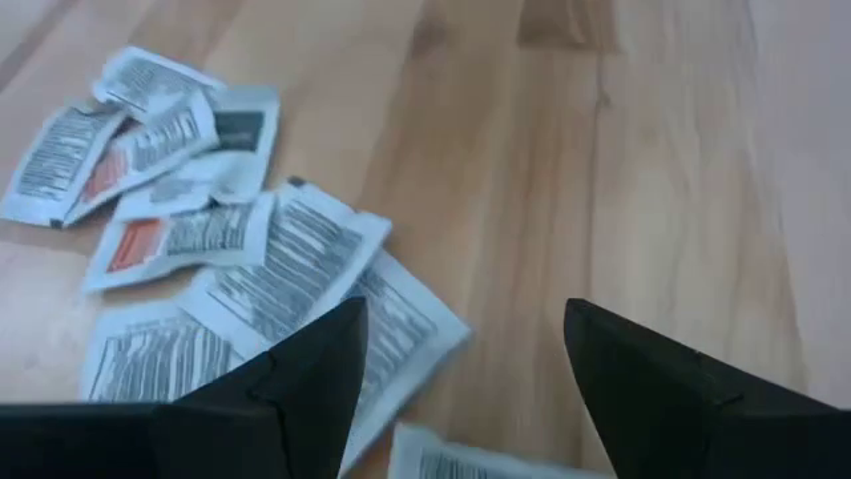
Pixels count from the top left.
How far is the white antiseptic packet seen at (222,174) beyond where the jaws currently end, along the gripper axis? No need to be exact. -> 5cm.
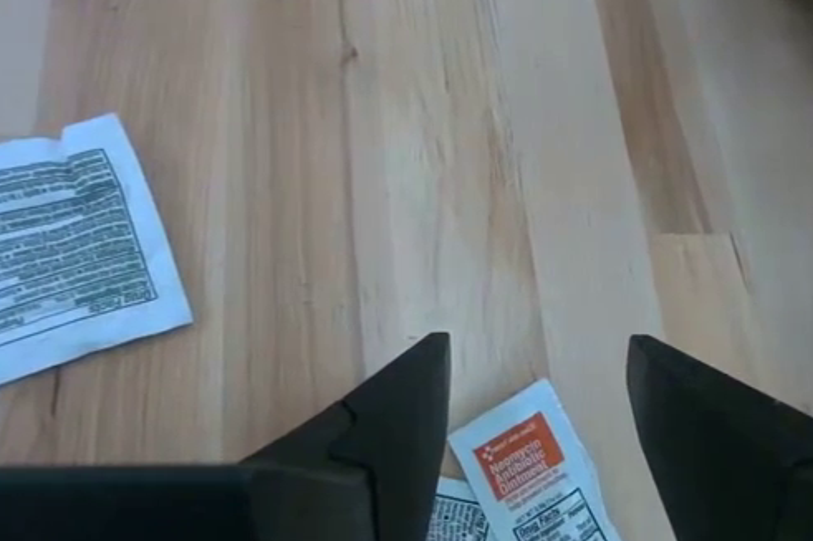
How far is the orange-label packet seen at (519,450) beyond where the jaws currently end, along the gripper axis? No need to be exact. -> 2cm.
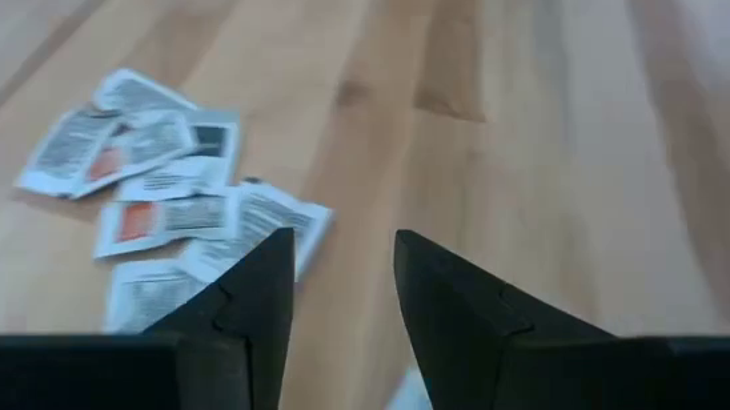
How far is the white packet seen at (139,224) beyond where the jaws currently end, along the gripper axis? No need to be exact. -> 7cm.
